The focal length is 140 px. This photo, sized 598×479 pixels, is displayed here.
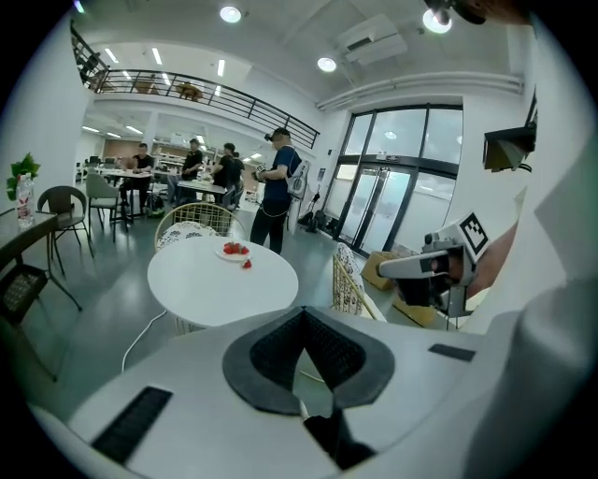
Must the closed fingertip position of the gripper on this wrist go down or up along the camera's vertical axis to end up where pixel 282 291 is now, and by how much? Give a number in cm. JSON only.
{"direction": "down", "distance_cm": 10.6}

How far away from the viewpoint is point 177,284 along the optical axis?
273mm

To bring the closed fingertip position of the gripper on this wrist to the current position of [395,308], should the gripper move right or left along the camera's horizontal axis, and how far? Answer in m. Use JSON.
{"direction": "right", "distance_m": 1.306}

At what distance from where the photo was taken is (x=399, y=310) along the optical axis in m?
1.591

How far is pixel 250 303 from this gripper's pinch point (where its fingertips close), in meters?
0.266

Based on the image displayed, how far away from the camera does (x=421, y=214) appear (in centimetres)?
245.6

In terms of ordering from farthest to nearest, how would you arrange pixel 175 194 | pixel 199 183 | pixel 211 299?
1. pixel 199 183
2. pixel 175 194
3. pixel 211 299

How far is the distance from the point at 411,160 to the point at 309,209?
3074 millimetres

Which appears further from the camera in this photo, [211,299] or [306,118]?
[306,118]

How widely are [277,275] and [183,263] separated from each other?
30.8cm

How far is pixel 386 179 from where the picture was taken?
3.094 m

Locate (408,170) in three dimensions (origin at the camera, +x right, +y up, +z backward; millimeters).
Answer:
(2491, 1550, -2622)

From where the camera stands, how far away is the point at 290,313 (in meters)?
0.094

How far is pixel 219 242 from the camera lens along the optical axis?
0.556 meters

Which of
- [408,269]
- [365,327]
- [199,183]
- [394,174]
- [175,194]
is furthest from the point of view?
[394,174]

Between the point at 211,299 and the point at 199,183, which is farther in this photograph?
the point at 199,183

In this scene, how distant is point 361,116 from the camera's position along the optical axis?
11.582 feet

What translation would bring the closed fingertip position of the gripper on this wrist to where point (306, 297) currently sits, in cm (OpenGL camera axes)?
(6.0, -62.4, -140.6)

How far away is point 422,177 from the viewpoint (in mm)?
2409

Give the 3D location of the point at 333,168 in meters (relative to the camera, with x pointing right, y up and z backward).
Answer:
(1.043, 2.236, -4.264)

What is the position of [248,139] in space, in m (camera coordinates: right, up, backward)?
(-1.654, 3.067, -3.760)

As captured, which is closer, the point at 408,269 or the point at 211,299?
the point at 408,269

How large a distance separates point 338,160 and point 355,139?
2.781ft

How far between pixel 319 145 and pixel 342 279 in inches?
209.60

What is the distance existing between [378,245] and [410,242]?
746mm

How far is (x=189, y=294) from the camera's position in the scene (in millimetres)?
267

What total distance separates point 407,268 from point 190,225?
1002 millimetres
